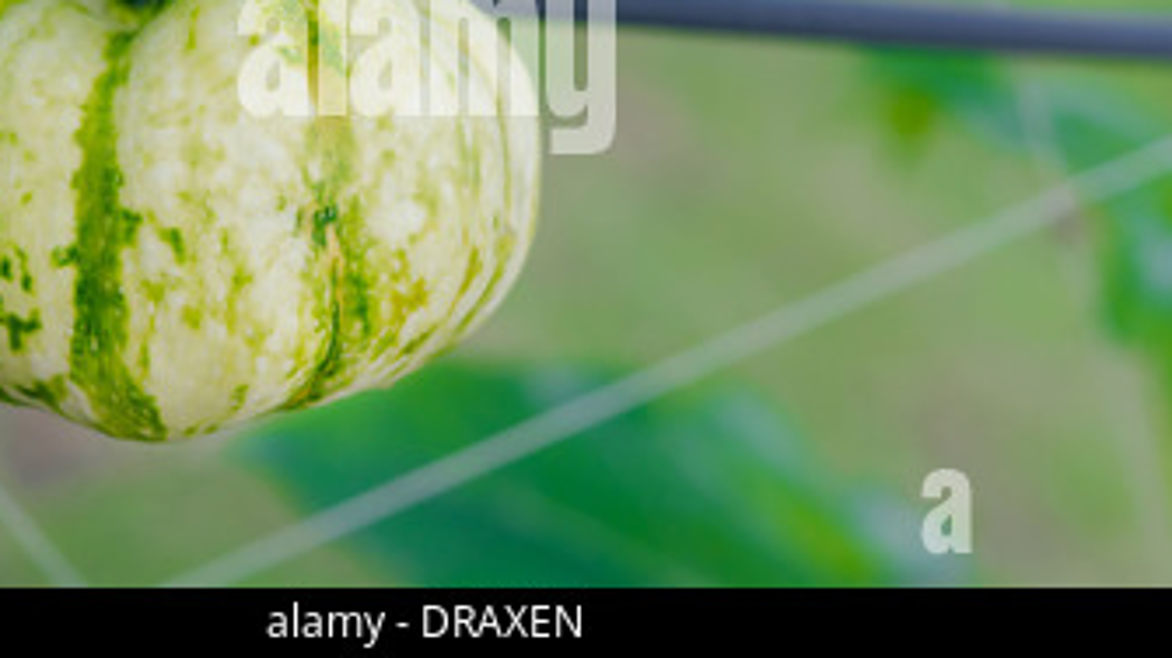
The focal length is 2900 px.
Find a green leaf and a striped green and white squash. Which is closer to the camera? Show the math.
Green leaf: pixel (599, 491), depth: about 66.1 cm
Striped green and white squash: pixel (148, 187), depth: about 35.7 cm
Comparison: 35.7 < 66.1
Closer: striped green and white squash
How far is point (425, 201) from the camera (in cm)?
36.4
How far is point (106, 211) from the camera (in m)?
0.359
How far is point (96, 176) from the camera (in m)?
0.360
